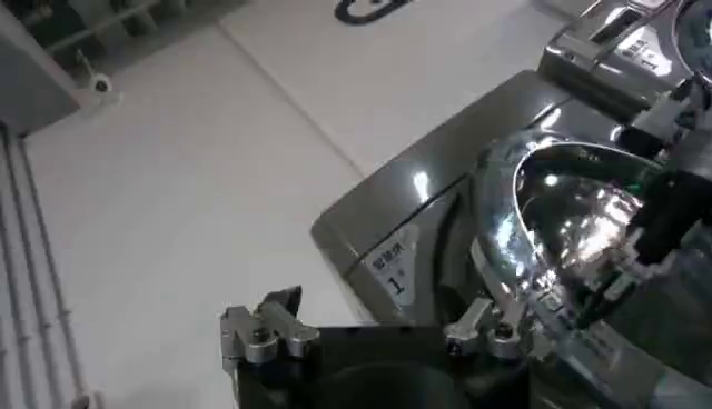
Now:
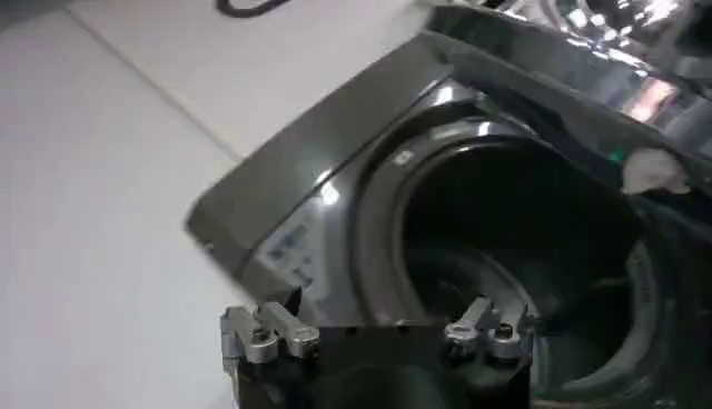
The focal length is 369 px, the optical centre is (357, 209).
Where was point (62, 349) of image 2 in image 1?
[209, 303]
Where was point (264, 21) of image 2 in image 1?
[380, 28]
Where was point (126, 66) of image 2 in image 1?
[262, 72]
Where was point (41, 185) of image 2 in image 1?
[198, 172]
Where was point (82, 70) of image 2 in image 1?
[230, 76]
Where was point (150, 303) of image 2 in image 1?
[271, 278]
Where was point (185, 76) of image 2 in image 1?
[308, 81]
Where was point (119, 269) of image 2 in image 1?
[249, 246]
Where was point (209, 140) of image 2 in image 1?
[325, 141]
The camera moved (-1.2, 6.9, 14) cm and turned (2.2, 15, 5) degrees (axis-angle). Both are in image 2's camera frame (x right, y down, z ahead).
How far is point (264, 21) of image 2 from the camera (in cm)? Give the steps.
Match in image 1: (380, 28)
Lens distortion: small
Corrected for the turn = (380, 28) rotated by (-2.2, -15, -5) degrees = (267, 44)
Shift in y = 44 - 21 = 23 px
Pixels from centre = 44 - 209 = -165 px
Depth = (focal length × move down - pixels from centre × move ahead) / shift = (369 × 6.9 - (-165) × 14) / 23 = (2546.1 - (-2310)) / 23 = 4856.1 / 23 = 211.1 cm
